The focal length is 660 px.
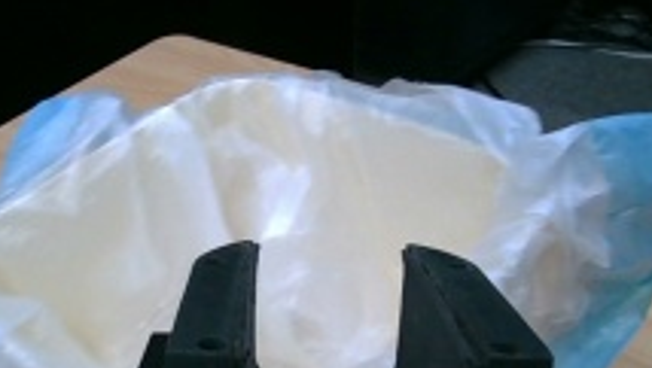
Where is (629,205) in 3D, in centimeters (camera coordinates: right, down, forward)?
(8.8, 0.7, 20.1)

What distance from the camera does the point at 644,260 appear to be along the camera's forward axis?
212 millimetres

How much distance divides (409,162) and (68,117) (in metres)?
0.135

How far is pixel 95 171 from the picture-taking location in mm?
250

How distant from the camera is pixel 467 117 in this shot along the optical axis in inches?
9.26

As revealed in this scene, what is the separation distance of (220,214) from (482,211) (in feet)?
0.369

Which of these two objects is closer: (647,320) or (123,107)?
(123,107)

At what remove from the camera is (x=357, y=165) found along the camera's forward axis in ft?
0.884

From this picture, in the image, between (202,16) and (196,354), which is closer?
(196,354)

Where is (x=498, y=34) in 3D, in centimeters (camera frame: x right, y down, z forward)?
(45.9, -39.7, 188.1)

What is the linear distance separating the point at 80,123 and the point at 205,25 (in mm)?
1186

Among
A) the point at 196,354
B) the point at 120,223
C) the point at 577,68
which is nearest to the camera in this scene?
the point at 196,354

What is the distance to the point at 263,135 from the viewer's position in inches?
11.72

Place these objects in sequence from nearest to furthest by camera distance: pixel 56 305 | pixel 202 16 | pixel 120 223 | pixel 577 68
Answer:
pixel 56 305, pixel 120 223, pixel 202 16, pixel 577 68

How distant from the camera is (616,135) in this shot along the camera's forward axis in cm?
19.8

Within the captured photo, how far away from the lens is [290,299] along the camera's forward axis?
30.4 centimetres

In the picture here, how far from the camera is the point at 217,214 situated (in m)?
0.285

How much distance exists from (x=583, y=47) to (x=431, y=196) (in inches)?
76.90

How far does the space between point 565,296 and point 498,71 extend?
5.978ft

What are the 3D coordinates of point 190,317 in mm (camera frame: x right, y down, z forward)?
(-17, 17, 80)

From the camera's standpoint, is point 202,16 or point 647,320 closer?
point 647,320

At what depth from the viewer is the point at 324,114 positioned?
0.271 m

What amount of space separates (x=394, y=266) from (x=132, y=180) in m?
0.114
